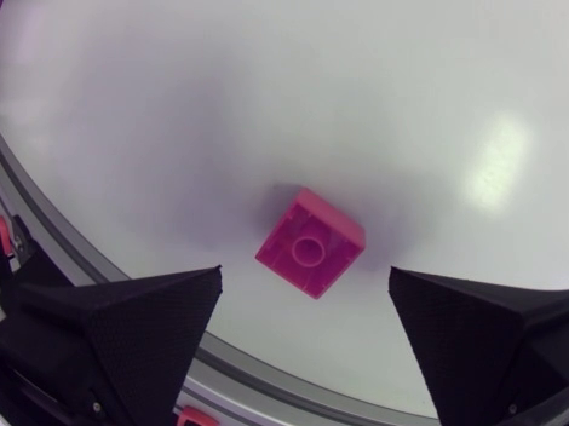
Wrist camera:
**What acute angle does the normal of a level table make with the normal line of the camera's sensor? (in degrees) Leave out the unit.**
24

